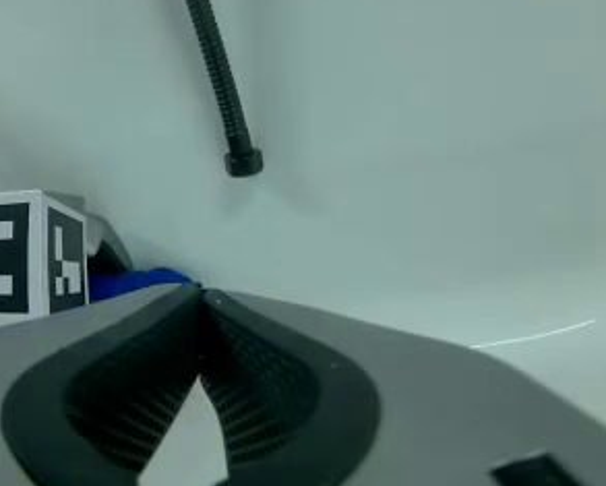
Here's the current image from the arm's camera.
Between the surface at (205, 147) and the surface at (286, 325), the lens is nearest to the surface at (286, 325).
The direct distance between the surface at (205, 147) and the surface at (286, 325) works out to 15.1 centimeters.
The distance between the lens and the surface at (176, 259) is 27.0 centimeters.
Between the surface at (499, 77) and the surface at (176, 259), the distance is 27.4 centimeters.
